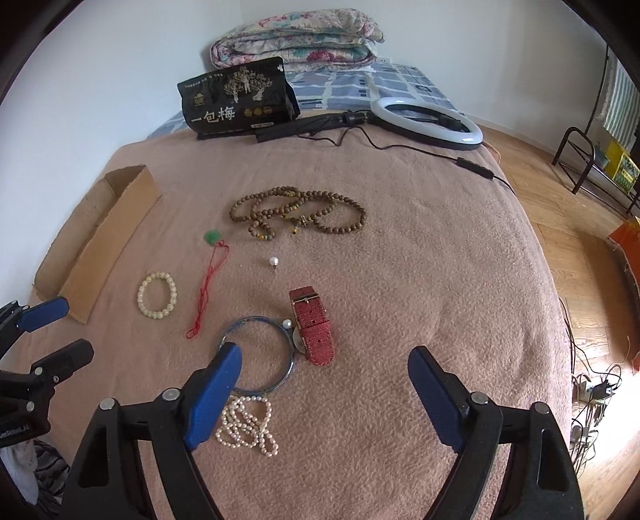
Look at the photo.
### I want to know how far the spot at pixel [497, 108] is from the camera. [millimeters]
1016 mm.

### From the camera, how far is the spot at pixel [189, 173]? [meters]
0.358 m.

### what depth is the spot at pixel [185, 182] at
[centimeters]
34.3 cm.

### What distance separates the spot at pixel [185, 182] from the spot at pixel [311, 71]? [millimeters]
866 mm.

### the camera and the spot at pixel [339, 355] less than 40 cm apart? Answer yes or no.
Yes.

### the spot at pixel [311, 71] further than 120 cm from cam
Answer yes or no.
No.

